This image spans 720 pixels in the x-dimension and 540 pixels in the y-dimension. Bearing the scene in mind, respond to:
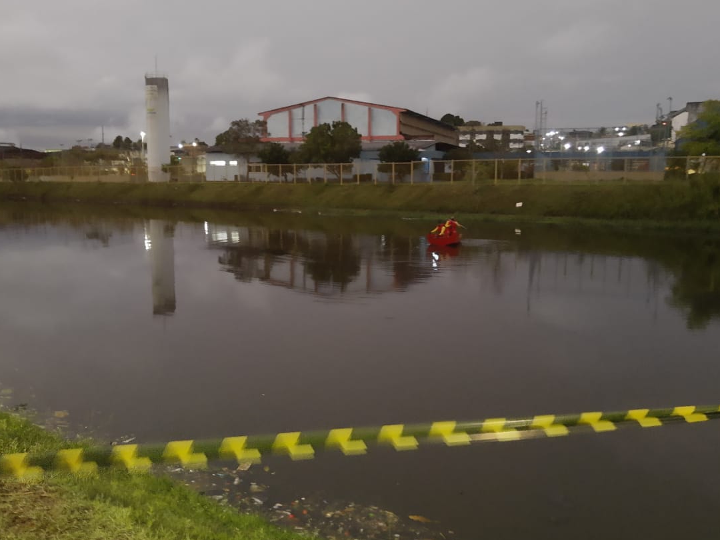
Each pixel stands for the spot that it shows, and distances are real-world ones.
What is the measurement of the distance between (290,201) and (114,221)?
13.7m

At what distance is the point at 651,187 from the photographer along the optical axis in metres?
36.5

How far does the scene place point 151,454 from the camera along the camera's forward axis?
3.93 metres

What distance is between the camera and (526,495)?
650 cm

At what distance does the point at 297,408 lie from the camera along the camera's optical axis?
8662mm

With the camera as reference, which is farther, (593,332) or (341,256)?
(341,256)

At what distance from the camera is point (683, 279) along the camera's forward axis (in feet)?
64.1

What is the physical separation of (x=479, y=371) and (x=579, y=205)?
1209 inches

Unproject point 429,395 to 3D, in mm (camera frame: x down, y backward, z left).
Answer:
(1806, -9324, -1006)

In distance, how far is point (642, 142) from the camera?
64733 millimetres

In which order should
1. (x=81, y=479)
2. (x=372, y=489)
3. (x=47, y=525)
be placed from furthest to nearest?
(x=372, y=489)
(x=81, y=479)
(x=47, y=525)

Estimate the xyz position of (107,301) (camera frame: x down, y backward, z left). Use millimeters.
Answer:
(781, -15875, 6229)

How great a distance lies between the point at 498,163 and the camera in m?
46.9

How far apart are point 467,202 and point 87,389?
3573 cm

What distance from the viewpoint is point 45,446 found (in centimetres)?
654

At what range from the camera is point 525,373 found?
10352 mm

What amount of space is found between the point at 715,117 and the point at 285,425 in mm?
43069

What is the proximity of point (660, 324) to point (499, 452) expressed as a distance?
811cm

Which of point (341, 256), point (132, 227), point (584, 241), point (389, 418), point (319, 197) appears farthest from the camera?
point (319, 197)

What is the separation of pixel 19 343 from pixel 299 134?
5658 centimetres

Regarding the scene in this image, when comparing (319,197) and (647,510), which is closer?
(647,510)

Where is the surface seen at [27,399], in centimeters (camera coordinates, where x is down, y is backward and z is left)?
(178, -886, 459)

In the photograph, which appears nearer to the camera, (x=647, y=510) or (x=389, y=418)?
(x=647, y=510)
